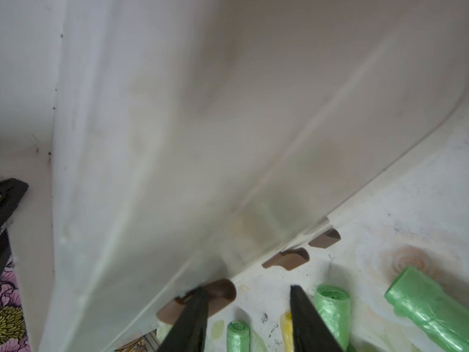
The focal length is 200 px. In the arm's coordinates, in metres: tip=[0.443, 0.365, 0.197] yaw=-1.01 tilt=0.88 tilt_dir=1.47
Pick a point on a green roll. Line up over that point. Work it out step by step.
Green roll: at (454, 327)
Where the gripper would land: (361, 232)
Error right in the image: about 0.072 m
Error up in the image: about -0.054 m
Image right, in the arm's axes = (cos(yaw), sin(yaw)) = (cos(-1.01), sin(-1.01)) = (0.532, -0.847)
Image up, in the arm's axes = (-sin(yaw), cos(yaw)) = (0.847, 0.532)
Move = error right * image right + error up * image up = 0.072 * (0.532, -0.847) + (-0.054) * (0.847, 0.532) = (-0.007, -0.090) m
New position = tip + move = (0.443, 0.365) + (-0.007, -0.090) = (0.436, 0.275) m
Length of the move = sqrt((-0.007)^2 + (-0.090)^2) = 0.090 m
Lined up to begin with (within 0.02 m)? 0.090 >= 0.02, so no
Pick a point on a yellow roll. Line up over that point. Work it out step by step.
Yellow roll: at (286, 331)
Where the gripper would land: (361, 232)
Error right in the image: about -0.075 m
Error up in the image: about -0.119 m
Image right, in the arm's axes = (cos(yaw), sin(yaw)) = (cos(-1.01), sin(-1.01)) = (0.532, -0.847)
Image up, in the arm's axes = (-sin(yaw), cos(yaw)) = (0.847, 0.532)
Move = error right * image right + error up * image up = -0.075 * (0.532, -0.847) + (-0.119) * (0.847, 0.532) = (-0.141, 0.000) m
New position = tip + move = (0.443, 0.365) + (-0.141, 0.000) = (0.302, 0.365) m
Length of the move = sqrt((-0.141)^2 + 0.000^2) = 0.141 m
Lined up to begin with (within 0.02 m)? 0.141 >= 0.02, so no
